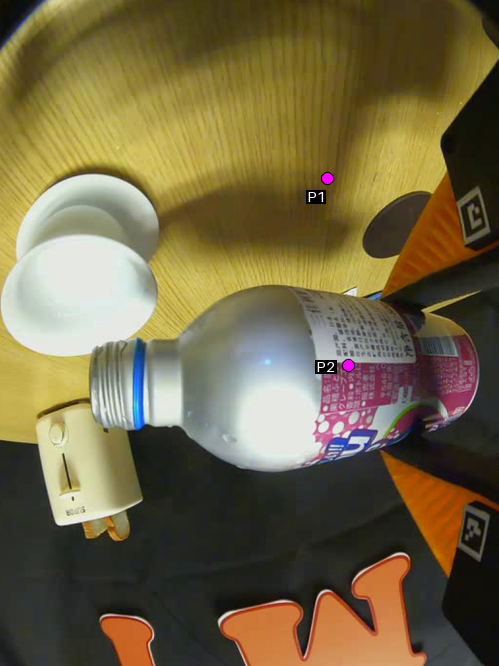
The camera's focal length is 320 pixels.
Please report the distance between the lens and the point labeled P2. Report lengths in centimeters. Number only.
8.3
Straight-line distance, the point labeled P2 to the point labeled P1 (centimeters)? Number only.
12.9
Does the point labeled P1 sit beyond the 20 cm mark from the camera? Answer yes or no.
no
